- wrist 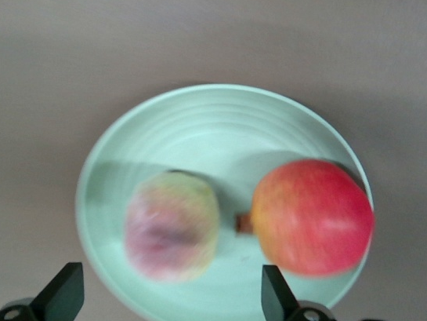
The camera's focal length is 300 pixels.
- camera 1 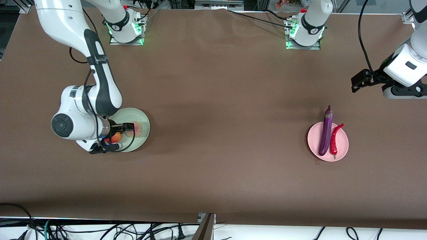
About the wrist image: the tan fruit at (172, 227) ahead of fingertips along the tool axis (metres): 0.041
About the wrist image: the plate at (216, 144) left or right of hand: right
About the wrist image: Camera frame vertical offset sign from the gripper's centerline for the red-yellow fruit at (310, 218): up
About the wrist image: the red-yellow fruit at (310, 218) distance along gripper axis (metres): 0.024
